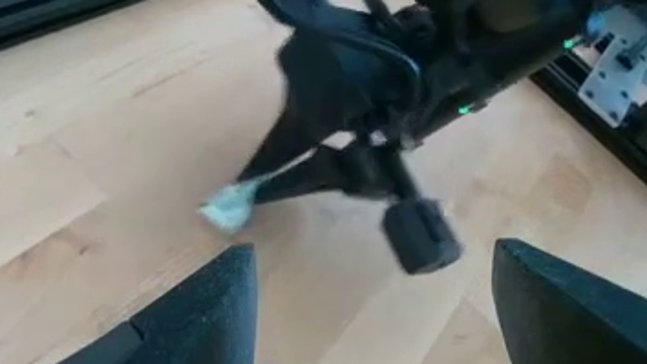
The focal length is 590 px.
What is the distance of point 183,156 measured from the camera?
360mm

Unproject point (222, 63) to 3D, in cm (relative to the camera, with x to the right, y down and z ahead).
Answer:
(-7.2, -8.5, 41.7)

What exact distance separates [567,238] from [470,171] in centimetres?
9.7

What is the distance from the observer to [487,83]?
283mm

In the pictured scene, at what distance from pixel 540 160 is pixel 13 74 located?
1.380 ft

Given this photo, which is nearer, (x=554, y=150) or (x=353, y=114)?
(x=353, y=114)

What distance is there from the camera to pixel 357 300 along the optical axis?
35.9cm

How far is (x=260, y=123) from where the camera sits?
402 mm

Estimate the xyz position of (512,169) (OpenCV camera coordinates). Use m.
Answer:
(0.159, -0.011, 0.501)

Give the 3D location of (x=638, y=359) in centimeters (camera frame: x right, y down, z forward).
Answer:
(3.5, 2.0, 6.7)

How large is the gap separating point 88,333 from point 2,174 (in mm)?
96

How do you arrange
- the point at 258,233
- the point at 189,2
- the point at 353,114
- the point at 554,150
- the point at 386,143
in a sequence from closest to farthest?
the point at 353,114, the point at 386,143, the point at 258,233, the point at 189,2, the point at 554,150

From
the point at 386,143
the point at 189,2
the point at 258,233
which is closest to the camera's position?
the point at 386,143

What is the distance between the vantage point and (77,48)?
36.8cm

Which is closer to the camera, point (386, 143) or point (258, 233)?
point (386, 143)

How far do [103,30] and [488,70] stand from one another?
0.25 m

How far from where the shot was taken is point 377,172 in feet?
1.00

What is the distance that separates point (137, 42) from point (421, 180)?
8.79 inches

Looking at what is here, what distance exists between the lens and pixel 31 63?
1.139ft

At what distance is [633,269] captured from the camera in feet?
1.63

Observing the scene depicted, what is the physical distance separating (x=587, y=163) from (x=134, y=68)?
0.42 m

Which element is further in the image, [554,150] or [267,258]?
[554,150]

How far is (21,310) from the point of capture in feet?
0.90
